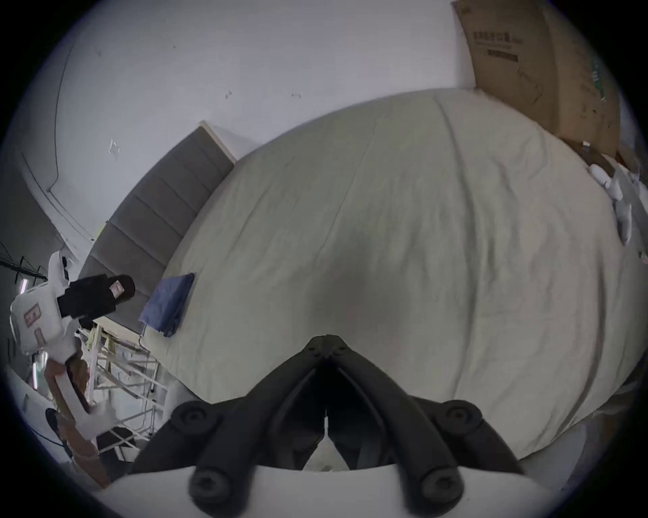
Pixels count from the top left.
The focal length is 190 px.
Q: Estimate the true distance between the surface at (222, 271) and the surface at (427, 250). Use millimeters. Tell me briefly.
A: Looks like 407 millimeters.
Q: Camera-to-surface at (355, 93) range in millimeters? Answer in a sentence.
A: Its depth is about 697 millimeters.
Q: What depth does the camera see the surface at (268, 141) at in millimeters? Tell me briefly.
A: Roughly 984 millimeters from the viewpoint.
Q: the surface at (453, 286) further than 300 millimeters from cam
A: no
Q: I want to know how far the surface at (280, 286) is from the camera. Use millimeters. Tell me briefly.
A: About 298 millimeters from the camera.
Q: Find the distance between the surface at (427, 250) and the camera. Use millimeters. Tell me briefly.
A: About 222 millimeters from the camera.
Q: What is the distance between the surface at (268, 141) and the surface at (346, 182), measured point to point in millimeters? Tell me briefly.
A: Just about 910 millimeters.
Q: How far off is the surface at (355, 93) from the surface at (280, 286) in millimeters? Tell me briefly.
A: Around 966 millimeters.
